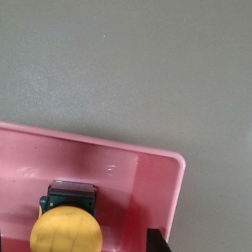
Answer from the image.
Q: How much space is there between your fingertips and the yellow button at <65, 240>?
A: approx 36 millimeters
